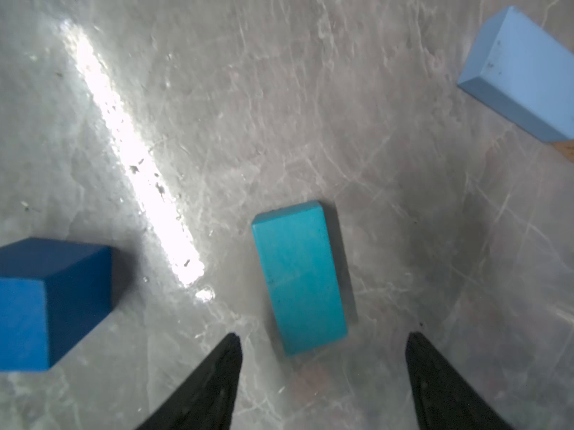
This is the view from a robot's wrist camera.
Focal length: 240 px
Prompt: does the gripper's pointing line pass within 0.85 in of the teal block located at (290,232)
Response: No

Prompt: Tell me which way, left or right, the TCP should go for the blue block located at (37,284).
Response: left

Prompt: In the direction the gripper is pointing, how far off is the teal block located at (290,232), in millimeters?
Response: 23

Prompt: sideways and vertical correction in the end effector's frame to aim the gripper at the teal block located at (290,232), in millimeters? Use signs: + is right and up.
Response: -9, 36

